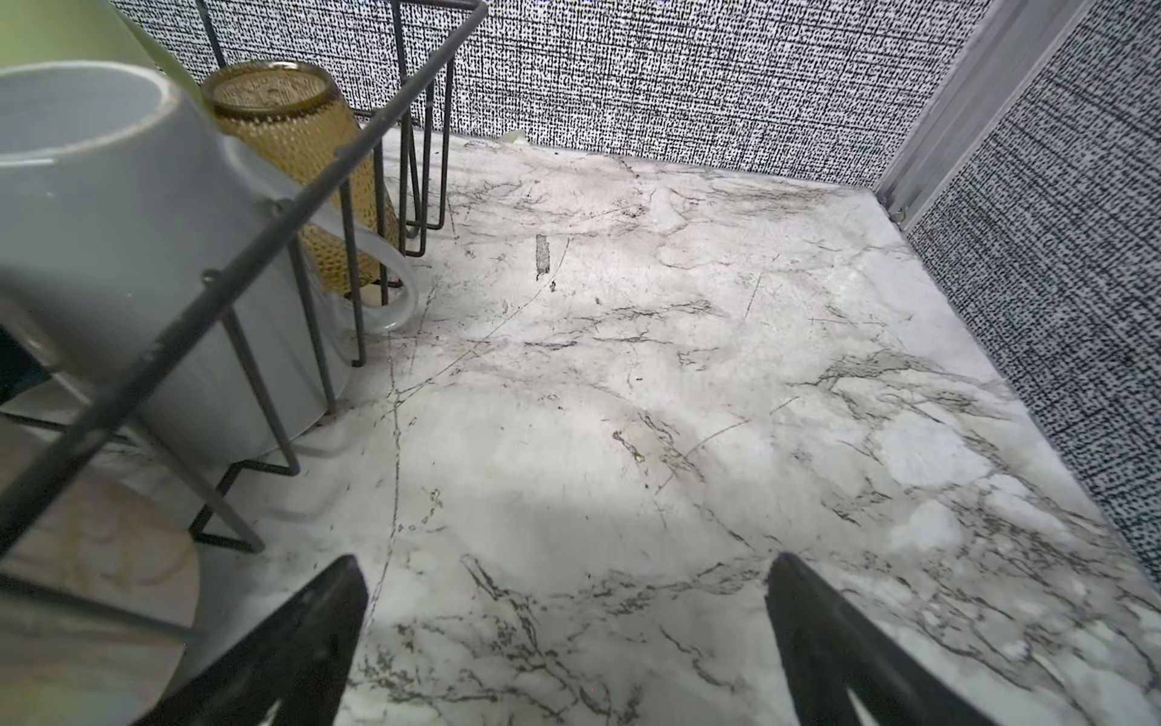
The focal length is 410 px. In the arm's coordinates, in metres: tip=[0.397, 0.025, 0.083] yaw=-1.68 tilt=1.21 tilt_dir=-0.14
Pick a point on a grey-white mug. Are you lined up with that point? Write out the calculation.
Grey-white mug: at (135, 198)
Spot straight below the gripper: (542, 639)
Error right in the image ~ -0.104 m
Error up in the image ~ 0.064 m
Image right, in the arm's axes = (cos(yaw), sin(yaw)) = (cos(-1.68), sin(-1.68)) = (-0.109, -0.994)
Image up, in the arm's axes = (-sin(yaw), cos(yaw)) = (0.994, -0.109)
Move = error right * image right + error up * image up = -0.104 * (-0.109, -0.994) + 0.064 * (0.994, -0.109) = (0.075, 0.096) m
Goal = tip + move = (0.397, 0.025) + (0.075, 0.096) = (0.472, 0.121) m
Distance to move = sqrt(0.075**2 + 0.096**2) = 0.122 m
Lined up (within 0.02 m)? 0.122 >= 0.02, so no
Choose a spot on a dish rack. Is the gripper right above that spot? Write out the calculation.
Dish rack: at (91, 432)
Spot straight below the gripper: (542, 639)
Error right in the image ~ -0.074 m
Error up in the image ~ 0.007 m
Image right, in the arm's axes = (cos(yaw), sin(yaw)) = (cos(-1.68), sin(-1.68)) = (-0.109, -0.994)
Image up, in the arm's axes = (-sin(yaw), cos(yaw)) = (0.994, -0.109)
Move = error right * image right + error up * image up = -0.074 * (-0.109, -0.994) + 0.007 * (0.994, -0.109) = (0.015, 0.073) m
Goal = tip + move = (0.397, 0.025) + (0.015, 0.073) = (0.412, 0.098) m
Distance to move = sqrt(0.015**2 + 0.073**2) = 0.075 m
Lined up (within 0.02 m)? 0.075 >= 0.02, so no
